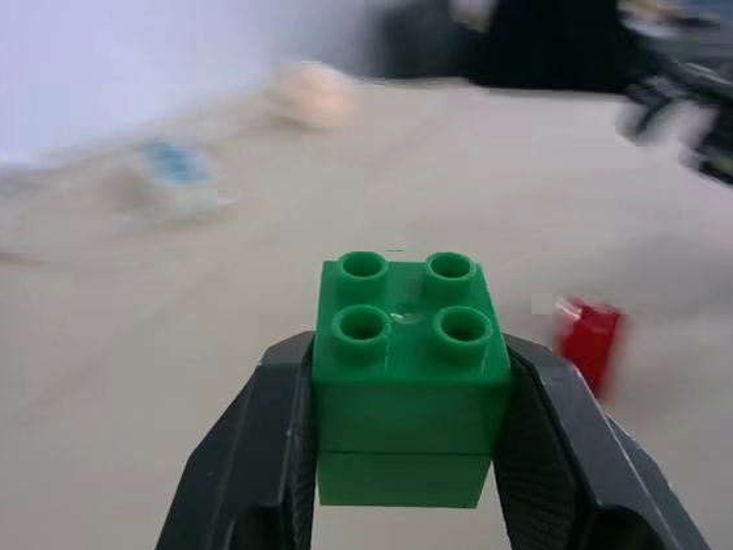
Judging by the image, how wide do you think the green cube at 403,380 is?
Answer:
3.0 centimeters.
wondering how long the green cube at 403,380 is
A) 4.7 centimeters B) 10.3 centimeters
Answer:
A)
